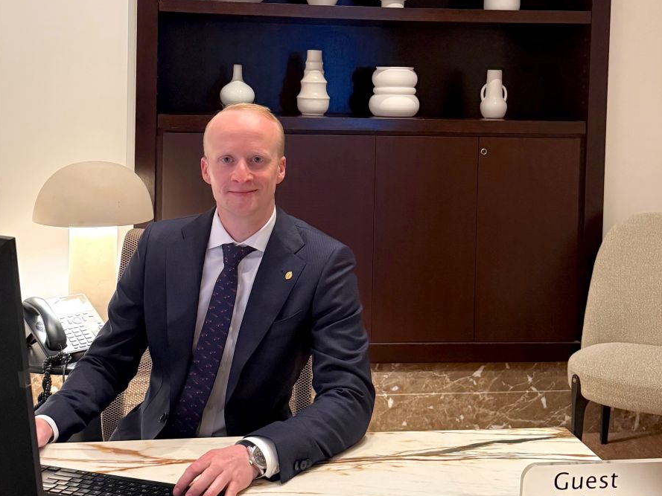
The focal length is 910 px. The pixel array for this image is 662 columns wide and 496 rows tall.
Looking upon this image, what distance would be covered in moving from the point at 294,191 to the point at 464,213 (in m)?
0.70

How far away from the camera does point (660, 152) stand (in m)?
3.95

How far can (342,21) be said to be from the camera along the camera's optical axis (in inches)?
148

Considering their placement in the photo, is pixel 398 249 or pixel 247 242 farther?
pixel 398 249

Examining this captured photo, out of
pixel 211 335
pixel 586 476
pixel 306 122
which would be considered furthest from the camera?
pixel 306 122

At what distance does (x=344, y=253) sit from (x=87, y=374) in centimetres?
60

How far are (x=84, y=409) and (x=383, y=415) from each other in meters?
2.28

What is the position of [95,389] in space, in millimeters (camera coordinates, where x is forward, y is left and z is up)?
(1865, 484, -291)

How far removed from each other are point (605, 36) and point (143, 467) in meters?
3.00

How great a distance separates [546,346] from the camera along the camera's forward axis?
3.87 meters

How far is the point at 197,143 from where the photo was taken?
362 centimetres

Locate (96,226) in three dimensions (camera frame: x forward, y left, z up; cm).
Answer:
(282, 73, 7)

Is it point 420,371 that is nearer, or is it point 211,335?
point 211,335

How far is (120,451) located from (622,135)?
117 inches

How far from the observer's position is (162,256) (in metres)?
1.99

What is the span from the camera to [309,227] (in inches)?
80.8

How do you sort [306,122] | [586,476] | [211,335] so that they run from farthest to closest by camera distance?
[306,122]
[211,335]
[586,476]

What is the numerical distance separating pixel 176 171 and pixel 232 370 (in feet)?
6.14

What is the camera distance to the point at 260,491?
4.61 ft

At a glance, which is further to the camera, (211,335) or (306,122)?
(306,122)

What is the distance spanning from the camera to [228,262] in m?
1.95

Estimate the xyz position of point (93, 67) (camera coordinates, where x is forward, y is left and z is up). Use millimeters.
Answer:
(3436, 901, 686)

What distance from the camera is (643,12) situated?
12.7 ft
